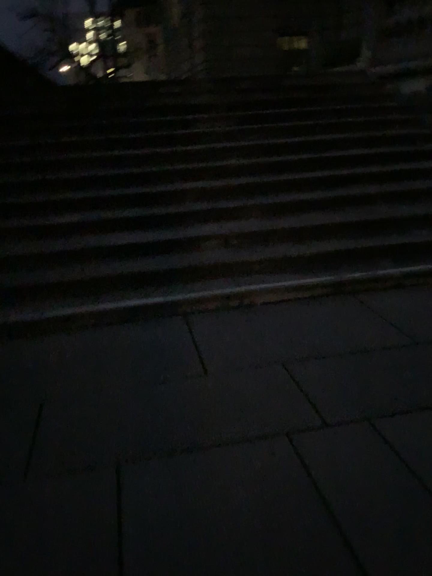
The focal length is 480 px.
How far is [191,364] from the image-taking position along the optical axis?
2.71 metres

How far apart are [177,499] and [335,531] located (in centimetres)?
57

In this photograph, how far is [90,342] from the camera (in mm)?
3035

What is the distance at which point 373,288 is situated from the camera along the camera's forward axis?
3738 millimetres

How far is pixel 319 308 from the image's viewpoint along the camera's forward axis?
3.47 m

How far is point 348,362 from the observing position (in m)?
2.68

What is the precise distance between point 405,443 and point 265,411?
2.03ft

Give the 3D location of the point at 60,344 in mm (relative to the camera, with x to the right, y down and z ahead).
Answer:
(-979, 397, 3018)

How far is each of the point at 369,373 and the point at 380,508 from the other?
37.3 inches

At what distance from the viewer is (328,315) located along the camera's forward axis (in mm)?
3342

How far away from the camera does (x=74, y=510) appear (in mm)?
1721

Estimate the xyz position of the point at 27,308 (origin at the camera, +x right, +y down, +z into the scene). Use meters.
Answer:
(-1.32, 0.19, 3.34)

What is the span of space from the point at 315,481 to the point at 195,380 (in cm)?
90

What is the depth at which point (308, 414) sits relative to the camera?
223 cm

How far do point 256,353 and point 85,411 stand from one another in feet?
3.42

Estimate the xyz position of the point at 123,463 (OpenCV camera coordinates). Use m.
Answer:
(-0.37, 0.74, 1.95)

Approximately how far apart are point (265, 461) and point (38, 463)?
0.93 meters

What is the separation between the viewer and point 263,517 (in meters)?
1.68

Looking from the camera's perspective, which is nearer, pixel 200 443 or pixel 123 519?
pixel 123 519
